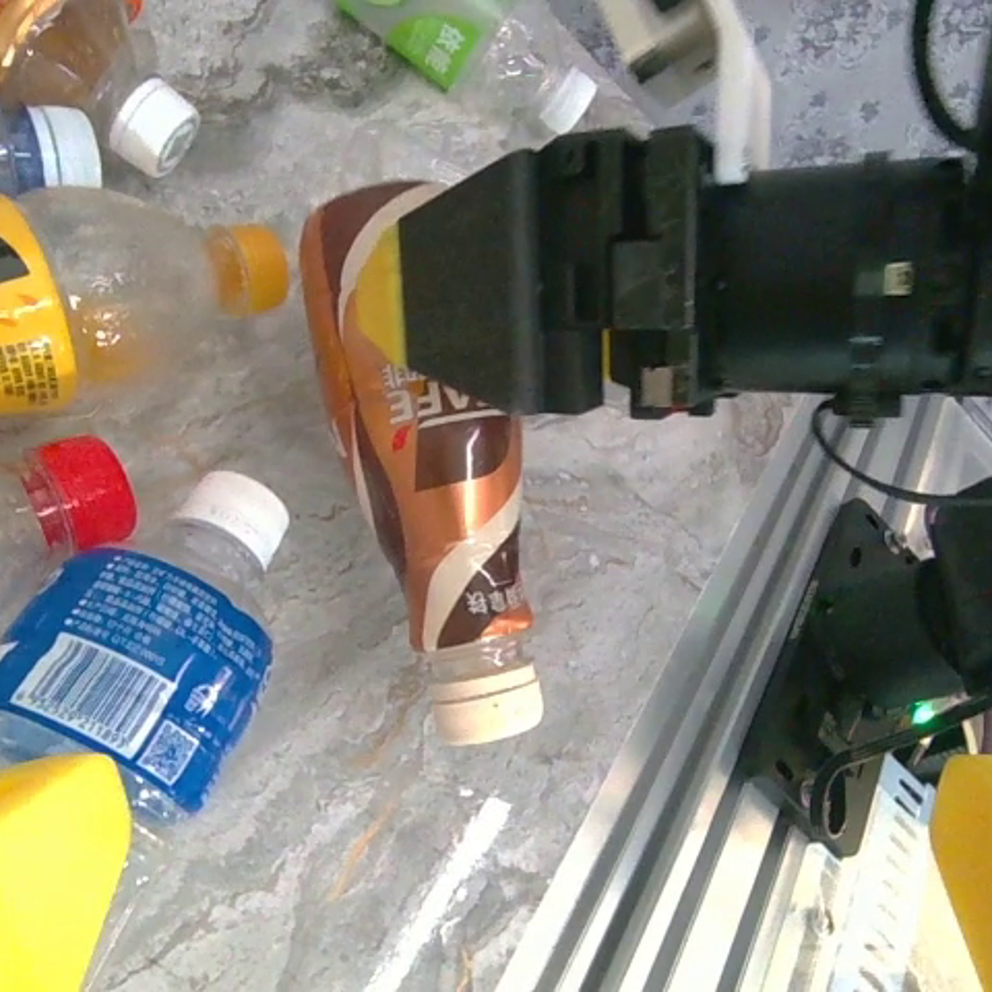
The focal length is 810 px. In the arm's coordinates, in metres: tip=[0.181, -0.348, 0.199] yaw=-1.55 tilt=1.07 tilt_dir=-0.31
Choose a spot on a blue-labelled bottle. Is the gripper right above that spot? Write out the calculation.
Blue-labelled bottle: at (127, 672)
Where the gripper would land: (200, 901)
Offset right in the image ≈ -0.038 m
Offset up in the image ≈ 0.042 m
Image right, in the arm's axes = (cos(yaw), sin(yaw)) = (cos(-1.55), sin(-1.55)) = (0.021, -1.000)
Image up, in the arm's axes = (-sin(yaw), cos(yaw)) = (1.000, 0.021)
Move = offset right × image right + offset up × image up = -0.038 × (0.021, -1.000) + 0.042 × (1.000, 0.021) = (0.041, 0.039) m
Goal = tip + move = (0.181, -0.348) + (0.041, 0.039) = (0.222, -0.309) m
Length of the move = √(0.041² + 0.039²) = 0.057 m
Lined up (within 0.02 m)? 0.057 ≥ 0.02, so no
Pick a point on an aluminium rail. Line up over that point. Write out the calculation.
Aluminium rail: at (714, 683)
Where the gripper would land: (200, 901)
Offset right in the image ≈ 0.207 m
Offset up in the image ≈ 0.099 m
Image right, in the arm's axes = (cos(yaw), sin(yaw)) = (cos(-1.55), sin(-1.55)) = (0.021, -1.000)
Image up, in the arm's axes = (-sin(yaw), cos(yaw)) = (1.000, 0.021)
Move = offset right × image right + offset up × image up = 0.207 × (0.021, -1.000) + 0.099 × (1.000, 0.021) = (0.103, -0.205) m
Goal = tip + move = (0.181, -0.348) + (0.103, -0.205) = (0.284, -0.553) m
Length of the move = √(0.103² + (-0.205)²) = 0.229 m
Lined up already (within 0.02 m)? 0.229 ≥ 0.02, so no
